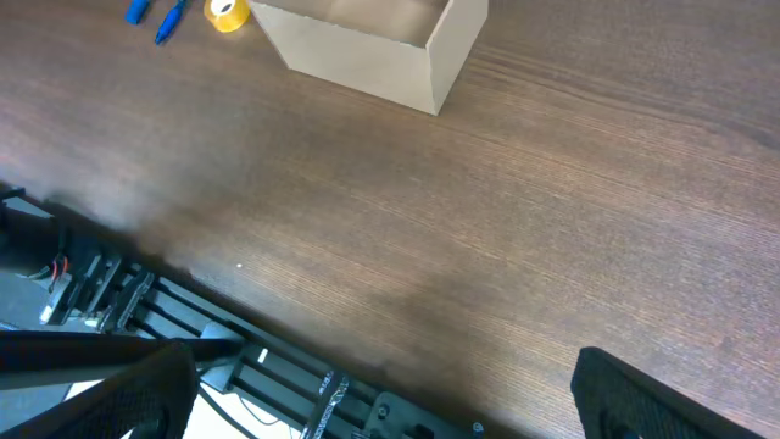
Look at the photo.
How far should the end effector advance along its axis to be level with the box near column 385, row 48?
Measured along the approach axis, the fingertips are short of the box near column 385, row 48 by 0.296 m.

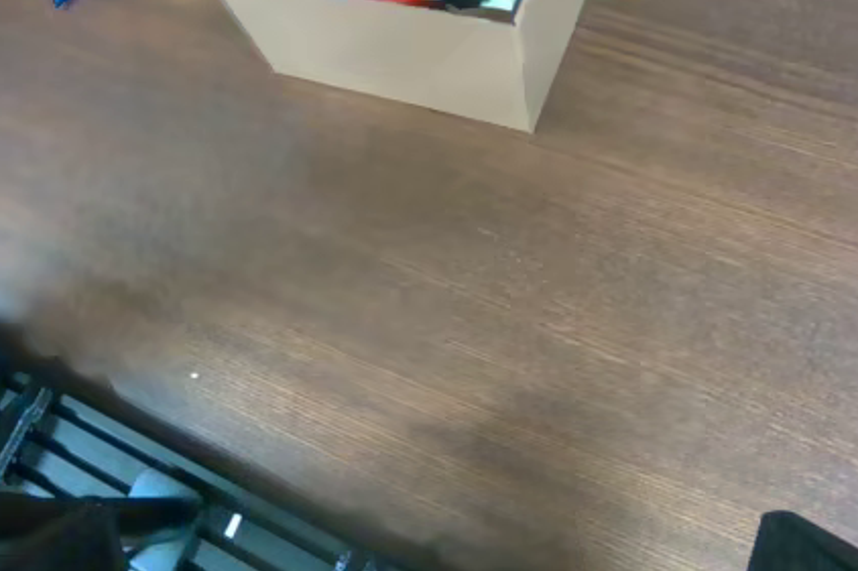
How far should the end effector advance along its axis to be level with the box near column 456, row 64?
Measured along the approach axis, the fingertips are short of the box near column 456, row 64 by 0.323 m.

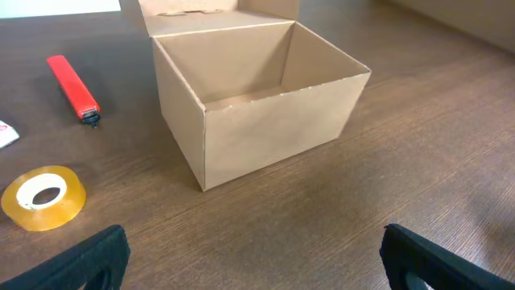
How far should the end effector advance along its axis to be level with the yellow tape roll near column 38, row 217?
Measured along the approach axis, the fingertips are short of the yellow tape roll near column 38, row 217 by 0.089 m.

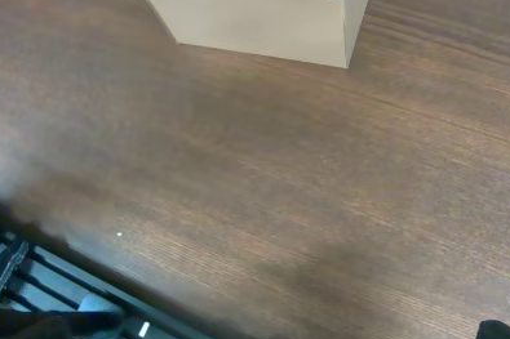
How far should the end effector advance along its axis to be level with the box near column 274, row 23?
Measured along the approach axis, the fingertips are short of the box near column 274, row 23 by 0.318 m.

